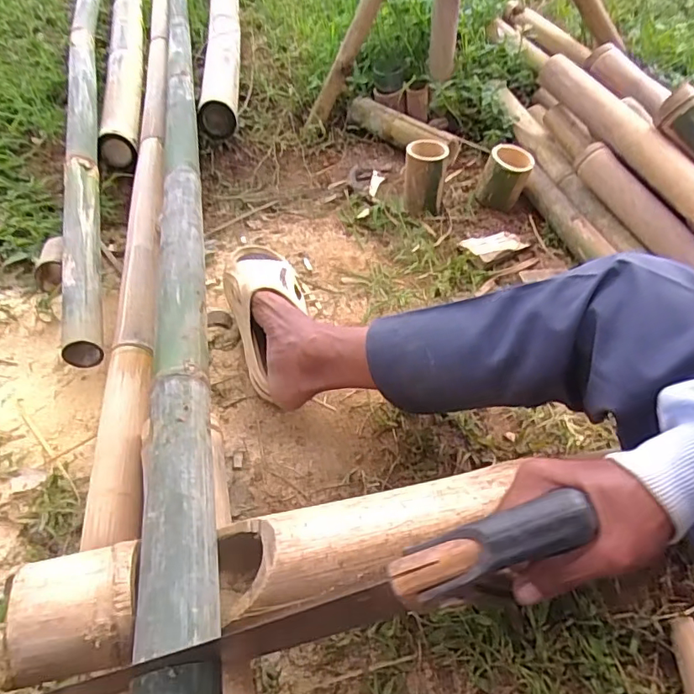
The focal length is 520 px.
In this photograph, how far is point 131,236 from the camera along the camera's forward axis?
2.654 feet

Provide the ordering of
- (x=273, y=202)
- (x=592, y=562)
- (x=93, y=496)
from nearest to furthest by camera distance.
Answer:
(x=592, y=562) < (x=93, y=496) < (x=273, y=202)

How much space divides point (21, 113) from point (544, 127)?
1.15m

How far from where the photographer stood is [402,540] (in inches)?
17.39

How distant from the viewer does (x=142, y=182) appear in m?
0.89

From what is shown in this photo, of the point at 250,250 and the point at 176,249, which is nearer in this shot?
the point at 176,249

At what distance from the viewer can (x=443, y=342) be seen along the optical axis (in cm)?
56.7

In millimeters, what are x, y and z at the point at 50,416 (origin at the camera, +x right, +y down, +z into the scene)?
(-395, 93, 690)

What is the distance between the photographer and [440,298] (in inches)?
34.58

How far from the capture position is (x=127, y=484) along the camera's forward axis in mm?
566

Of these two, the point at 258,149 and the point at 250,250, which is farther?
the point at 258,149

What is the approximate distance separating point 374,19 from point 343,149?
10.85 inches

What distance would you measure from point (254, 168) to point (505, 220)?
21.28 inches

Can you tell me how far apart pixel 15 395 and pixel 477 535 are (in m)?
0.67

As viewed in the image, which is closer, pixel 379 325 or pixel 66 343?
pixel 379 325

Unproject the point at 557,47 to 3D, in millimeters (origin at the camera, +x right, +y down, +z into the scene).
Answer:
(472, -671, 1197)

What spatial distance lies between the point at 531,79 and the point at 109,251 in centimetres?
98.2

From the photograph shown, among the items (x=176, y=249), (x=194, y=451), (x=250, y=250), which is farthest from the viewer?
(x=250, y=250)

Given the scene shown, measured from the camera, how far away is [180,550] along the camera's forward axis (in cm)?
39.6

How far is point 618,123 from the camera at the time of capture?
0.91 metres

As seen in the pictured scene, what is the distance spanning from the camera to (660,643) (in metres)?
0.53

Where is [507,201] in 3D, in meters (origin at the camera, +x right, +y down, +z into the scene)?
(0.309, -0.280, 1.018)

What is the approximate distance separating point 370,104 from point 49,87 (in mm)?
761
